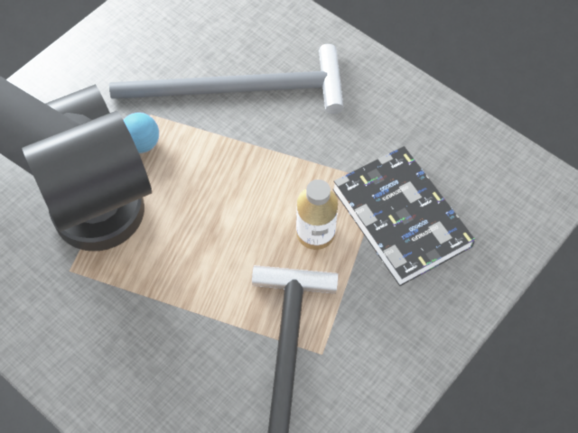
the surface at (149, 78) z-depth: 129.7 centimeters
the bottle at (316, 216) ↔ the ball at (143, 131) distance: 28.4 centimeters
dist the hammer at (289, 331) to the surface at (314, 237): 13.2 centimeters
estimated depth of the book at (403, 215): 115.6 centimeters
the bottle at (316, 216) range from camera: 108.3 centimeters
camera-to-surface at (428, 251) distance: 113.0 centimeters
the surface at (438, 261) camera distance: 113.7 centimeters
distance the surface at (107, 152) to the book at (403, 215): 45.3 centimeters
